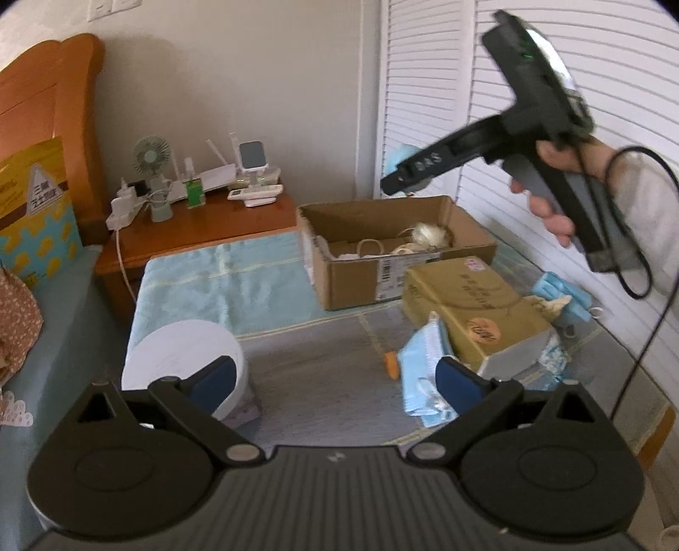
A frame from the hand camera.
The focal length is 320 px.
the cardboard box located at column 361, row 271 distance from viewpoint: 32 cm.
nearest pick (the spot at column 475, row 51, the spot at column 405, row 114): The spot at column 475, row 51.
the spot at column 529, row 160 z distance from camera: 16 cm.
